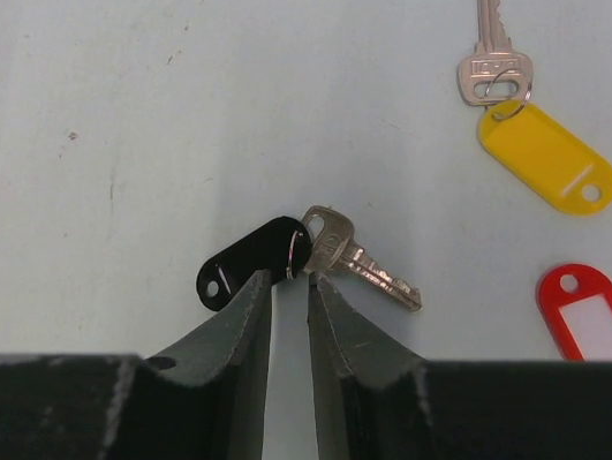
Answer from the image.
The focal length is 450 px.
the spot at pixel 242,24 vs the spot at pixel 442,156, which is further away
Use a full sentence.
Looking at the spot at pixel 242,24 and the spot at pixel 442,156, the one further back is the spot at pixel 242,24.
Assess if the spot at pixel 257,15 is at a larger distance from the camera than the spot at pixel 414,269. Answer yes or no.
yes
Range to the spot at pixel 146,212 in cm? Roughly is fine. Use a full sentence.
The estimated depth of the spot at pixel 146,212 from the camera is 19 centimetres.
How far into the scene is the spot at pixel 190,137, counting from the camera in cm? Roughly is fine. Use a full sentence.
Relative to the camera, the spot at pixel 190,137 sits at a depth of 19 centimetres.
From where this photo was taken, how far away is the spot at pixel 205,280 in cm? Roughly is fine. Use a full sentence.
From where the picture was taken, the spot at pixel 205,280 is about 17 centimetres away.
